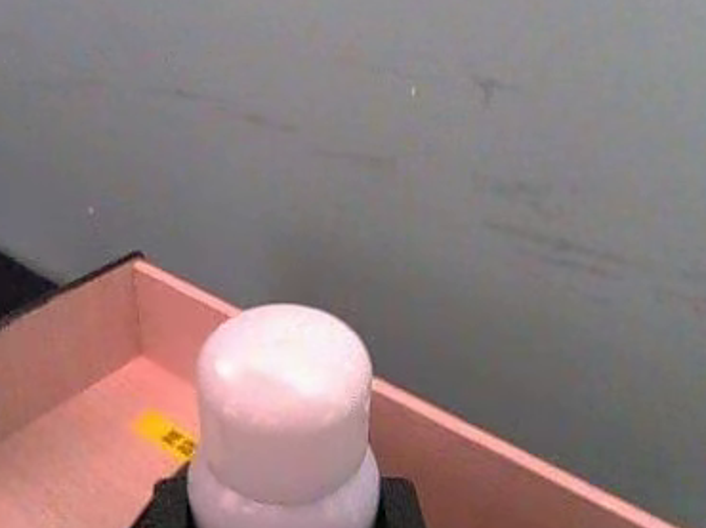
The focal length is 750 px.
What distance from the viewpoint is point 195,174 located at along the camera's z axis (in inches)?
16.91

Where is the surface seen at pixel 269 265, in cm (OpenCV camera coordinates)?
(-4.8, 0.1, 42.5)

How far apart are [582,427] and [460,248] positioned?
97mm

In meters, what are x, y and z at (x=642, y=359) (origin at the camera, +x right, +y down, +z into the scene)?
(0.116, 0.039, 0.323)

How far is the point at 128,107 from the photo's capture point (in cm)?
43.8

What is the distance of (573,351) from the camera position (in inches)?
13.33

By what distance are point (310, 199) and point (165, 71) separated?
0.366ft

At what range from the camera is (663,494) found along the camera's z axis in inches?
13.56

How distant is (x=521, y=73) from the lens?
11.81 inches

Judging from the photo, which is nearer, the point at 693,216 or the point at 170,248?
the point at 693,216

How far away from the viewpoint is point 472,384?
379mm

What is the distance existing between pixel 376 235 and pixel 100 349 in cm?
14.3

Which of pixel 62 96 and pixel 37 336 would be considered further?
pixel 62 96

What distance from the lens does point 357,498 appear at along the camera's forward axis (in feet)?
0.47

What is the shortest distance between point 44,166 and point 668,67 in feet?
1.34

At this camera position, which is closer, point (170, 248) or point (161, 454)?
point (161, 454)

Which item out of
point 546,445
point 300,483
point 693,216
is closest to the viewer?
point 300,483

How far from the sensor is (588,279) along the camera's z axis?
32.0cm

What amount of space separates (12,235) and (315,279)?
0.31 meters

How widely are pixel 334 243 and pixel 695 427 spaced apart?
179mm

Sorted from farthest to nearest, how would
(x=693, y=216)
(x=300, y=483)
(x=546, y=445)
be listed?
(x=546, y=445)
(x=693, y=216)
(x=300, y=483)

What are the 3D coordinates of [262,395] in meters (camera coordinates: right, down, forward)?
(-0.016, 0.023, 0.130)

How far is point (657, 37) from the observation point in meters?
0.27
